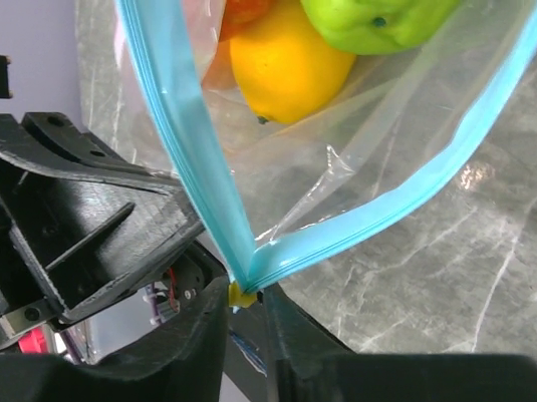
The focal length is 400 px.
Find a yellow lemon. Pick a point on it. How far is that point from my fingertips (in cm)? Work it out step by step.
Where the fingertips would meet: pixel (244, 287), depth ≈ 14.9 cm
Yellow lemon: pixel (289, 72), depth ≈ 18.9 cm
Ahead = object depth − fingertip depth = 18.9 − 14.9 = 4.0 cm
Right of the fingertips ≈ 2.0 cm
Down from the fingertips ≈ -9.8 cm
Distance = √(ahead² + right² + down²) = √(4.0² + 2.0² + (-9.8)²) = 10.8 cm
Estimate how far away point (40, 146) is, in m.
0.174
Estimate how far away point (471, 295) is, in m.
0.207
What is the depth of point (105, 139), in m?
0.544
